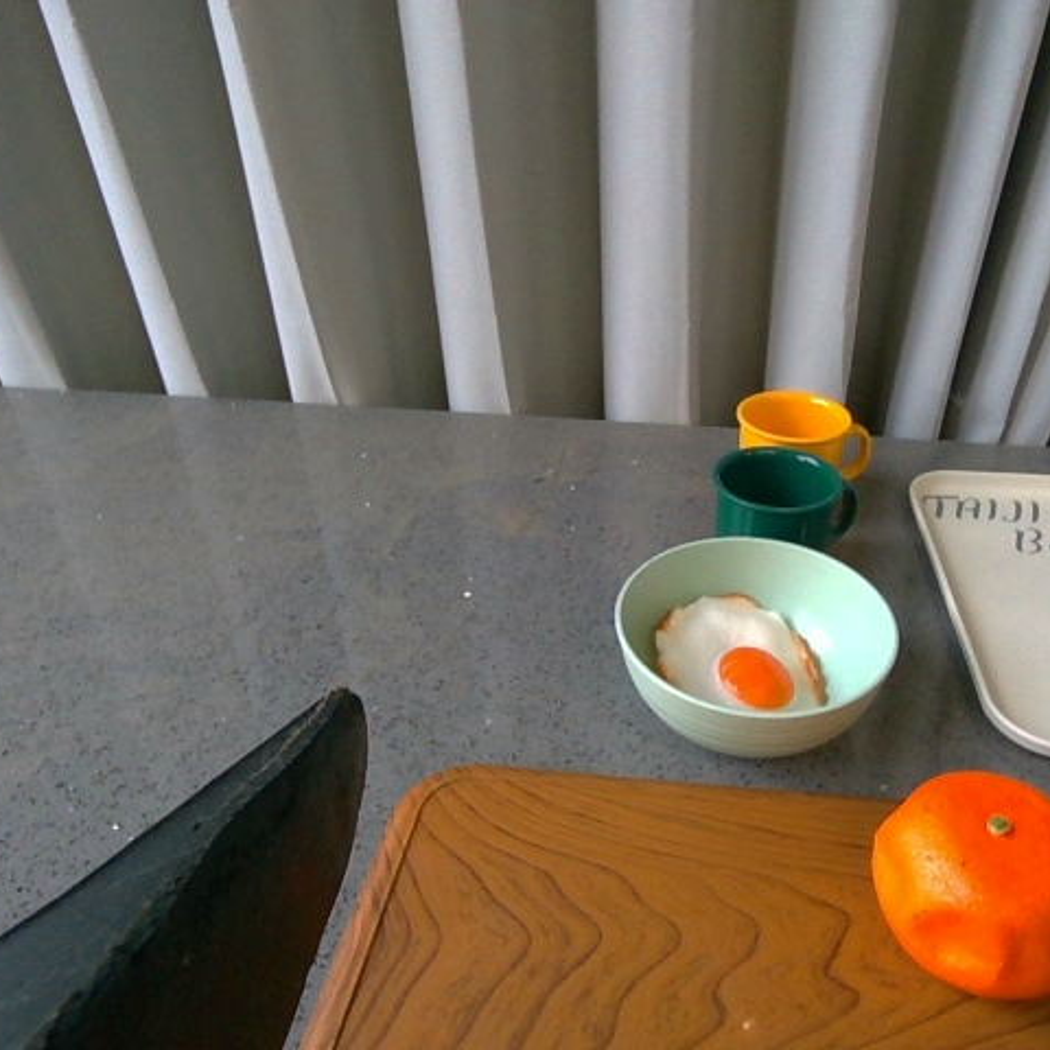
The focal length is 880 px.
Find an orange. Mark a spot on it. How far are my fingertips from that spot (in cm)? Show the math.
Where the fingertips would meet: pixel (707, 721), depth ~ 10.2 cm
Orange: pixel (978, 862), depth ~ 28.0 cm
Ahead = object depth - fingertip depth = 28.0 - 10.2 = 17.8 cm
Right of the fingertips ~ 10.3 cm
Down from the fingertips ~ 8.4 cm
Straight-line distance = sqrt(ahead**2 + right**2 + down**2) = sqrt(17.8**2 + 10.3**2 + 8.4**2) = 22.2 cm
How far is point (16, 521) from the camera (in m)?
0.569
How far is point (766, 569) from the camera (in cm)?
46.1
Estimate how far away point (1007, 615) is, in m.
0.495
